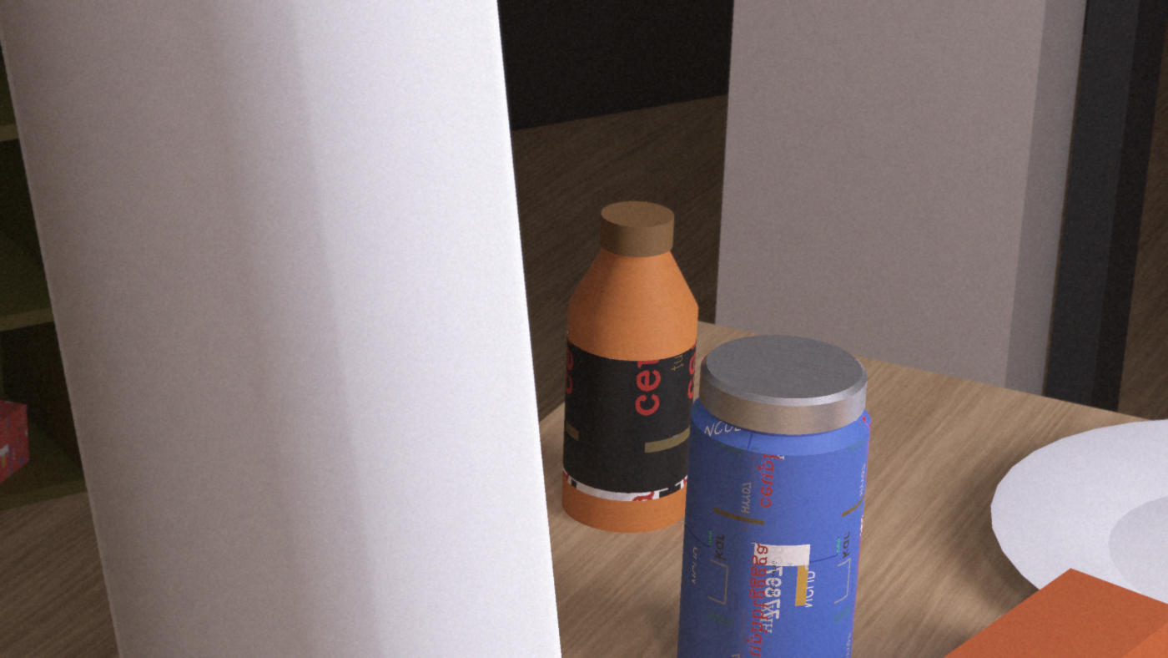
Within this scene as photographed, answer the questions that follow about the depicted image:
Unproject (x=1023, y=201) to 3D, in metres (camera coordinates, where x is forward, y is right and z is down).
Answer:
(2.670, 0.443, -0.128)

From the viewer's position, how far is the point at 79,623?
276.4cm

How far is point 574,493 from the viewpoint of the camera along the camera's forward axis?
3.664 ft

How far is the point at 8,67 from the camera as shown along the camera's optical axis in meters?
0.415

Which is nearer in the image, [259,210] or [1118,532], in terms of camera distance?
[259,210]

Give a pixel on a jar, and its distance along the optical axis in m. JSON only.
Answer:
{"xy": [774, 501], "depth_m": 0.939}

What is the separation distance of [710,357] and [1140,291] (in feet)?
9.378

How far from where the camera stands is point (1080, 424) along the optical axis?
1.227 meters

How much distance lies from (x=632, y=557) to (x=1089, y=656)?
21.7cm

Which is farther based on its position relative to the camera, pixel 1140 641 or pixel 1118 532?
pixel 1118 532

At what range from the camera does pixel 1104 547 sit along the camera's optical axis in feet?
3.624

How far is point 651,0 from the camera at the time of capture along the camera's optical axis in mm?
4319

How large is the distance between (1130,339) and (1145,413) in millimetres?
240

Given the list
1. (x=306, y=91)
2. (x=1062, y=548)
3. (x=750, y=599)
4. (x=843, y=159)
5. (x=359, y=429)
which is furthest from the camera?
(x=843, y=159)

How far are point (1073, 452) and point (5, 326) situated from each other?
6.369ft

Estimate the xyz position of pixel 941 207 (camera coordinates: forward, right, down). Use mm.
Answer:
(2712, 366, -124)

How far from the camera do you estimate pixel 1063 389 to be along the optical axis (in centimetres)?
288.2

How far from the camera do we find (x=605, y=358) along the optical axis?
3.552 ft
